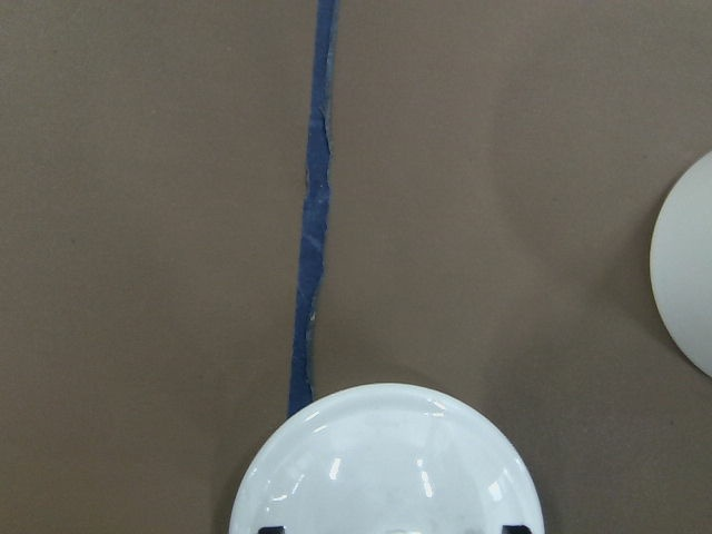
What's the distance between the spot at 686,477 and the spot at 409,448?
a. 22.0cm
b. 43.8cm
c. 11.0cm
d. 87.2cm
c

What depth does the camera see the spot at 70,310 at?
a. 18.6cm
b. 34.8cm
a

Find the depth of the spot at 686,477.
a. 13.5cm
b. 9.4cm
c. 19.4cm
c

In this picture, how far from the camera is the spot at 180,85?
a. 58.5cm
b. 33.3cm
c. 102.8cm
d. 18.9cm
d

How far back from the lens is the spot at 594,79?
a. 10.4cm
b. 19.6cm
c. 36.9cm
b

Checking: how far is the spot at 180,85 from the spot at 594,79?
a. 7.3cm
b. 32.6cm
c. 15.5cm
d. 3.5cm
c

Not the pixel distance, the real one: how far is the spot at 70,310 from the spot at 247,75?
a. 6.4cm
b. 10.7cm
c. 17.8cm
b

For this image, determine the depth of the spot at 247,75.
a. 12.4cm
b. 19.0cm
b

